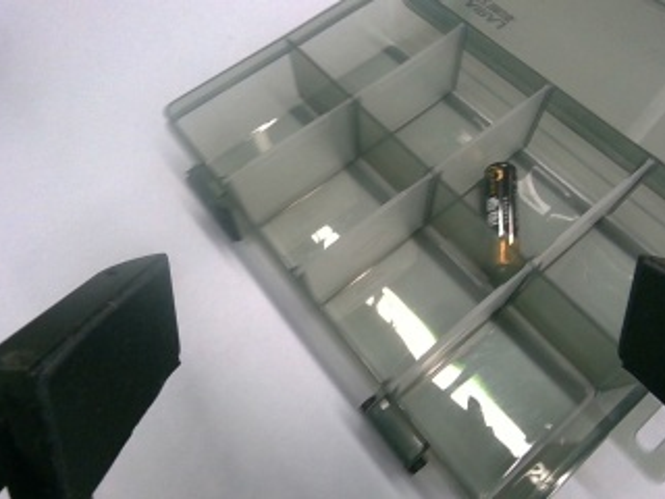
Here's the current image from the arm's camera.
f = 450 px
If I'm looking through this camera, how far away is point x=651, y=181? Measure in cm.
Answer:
16.4cm.
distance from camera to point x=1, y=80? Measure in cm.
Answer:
26.6cm.
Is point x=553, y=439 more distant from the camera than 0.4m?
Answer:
No.
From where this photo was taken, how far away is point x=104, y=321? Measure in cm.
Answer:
6.8cm.
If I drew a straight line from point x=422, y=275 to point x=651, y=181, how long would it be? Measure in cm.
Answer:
9.4cm.
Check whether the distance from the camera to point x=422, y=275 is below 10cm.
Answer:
No.
